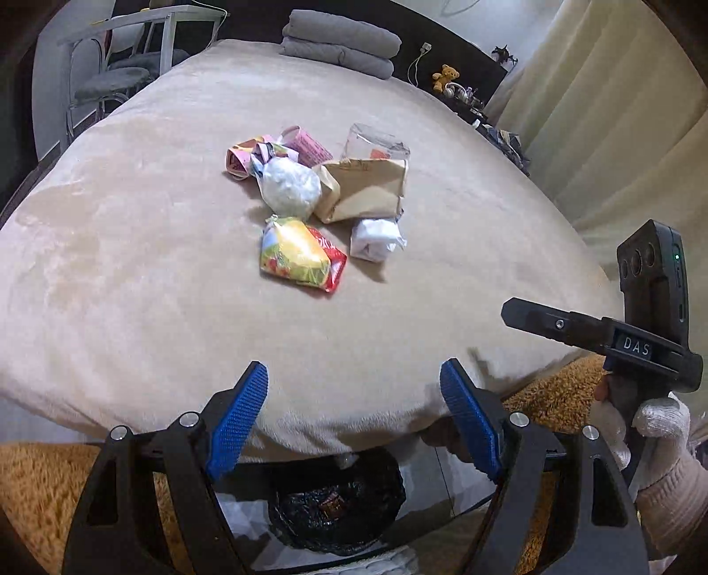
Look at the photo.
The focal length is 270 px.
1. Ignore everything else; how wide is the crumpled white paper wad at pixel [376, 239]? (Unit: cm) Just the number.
4.6
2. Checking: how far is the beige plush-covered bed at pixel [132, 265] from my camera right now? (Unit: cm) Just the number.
14.6
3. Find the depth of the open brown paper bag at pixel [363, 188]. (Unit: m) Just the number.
0.222
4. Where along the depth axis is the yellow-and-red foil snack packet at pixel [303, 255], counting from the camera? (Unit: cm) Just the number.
19.1
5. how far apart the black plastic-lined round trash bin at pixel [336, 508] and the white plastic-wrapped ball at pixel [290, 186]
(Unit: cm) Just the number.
60.0
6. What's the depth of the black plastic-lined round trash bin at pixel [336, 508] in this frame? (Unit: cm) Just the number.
45.5
